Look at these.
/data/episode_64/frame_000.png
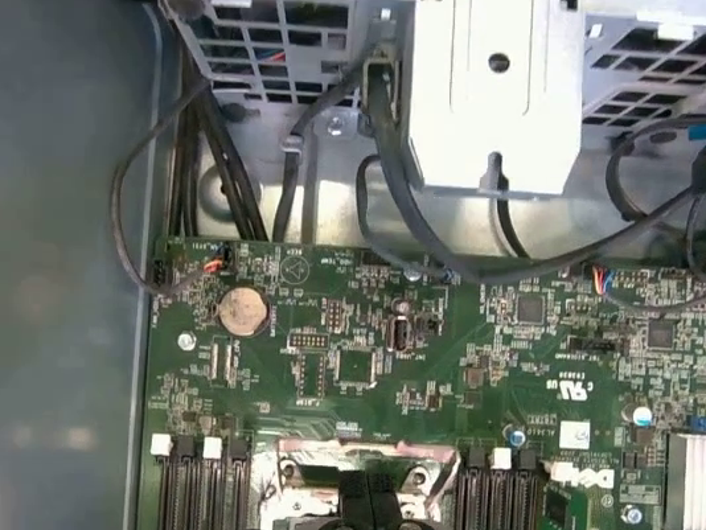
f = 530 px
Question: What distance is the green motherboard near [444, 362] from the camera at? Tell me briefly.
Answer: 22 cm, roughly.

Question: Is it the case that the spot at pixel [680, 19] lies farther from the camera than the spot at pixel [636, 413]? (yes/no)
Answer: No.

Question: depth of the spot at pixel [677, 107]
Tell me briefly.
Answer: About 21 cm from the camera.

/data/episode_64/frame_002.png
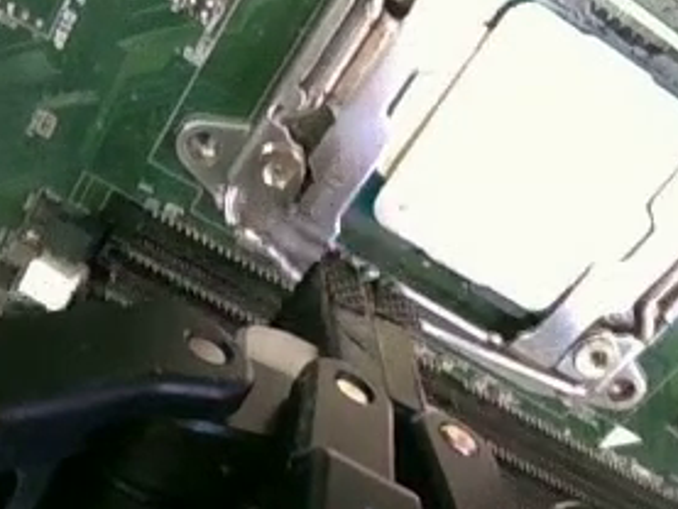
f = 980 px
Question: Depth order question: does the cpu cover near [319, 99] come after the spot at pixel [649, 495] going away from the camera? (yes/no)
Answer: No.

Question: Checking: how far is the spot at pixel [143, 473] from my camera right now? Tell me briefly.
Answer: Maybe 10 cm.

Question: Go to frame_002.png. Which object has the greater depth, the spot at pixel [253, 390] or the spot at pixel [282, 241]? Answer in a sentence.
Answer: My answer is the spot at pixel [282, 241].

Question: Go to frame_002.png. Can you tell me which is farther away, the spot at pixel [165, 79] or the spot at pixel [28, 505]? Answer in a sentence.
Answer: That would be the spot at pixel [165, 79].

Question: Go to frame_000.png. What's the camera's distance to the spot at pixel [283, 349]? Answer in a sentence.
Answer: The depth is 22 cm.

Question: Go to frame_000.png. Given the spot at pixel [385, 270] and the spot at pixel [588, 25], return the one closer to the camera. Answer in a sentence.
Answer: The spot at pixel [588, 25] is nearer the lens.

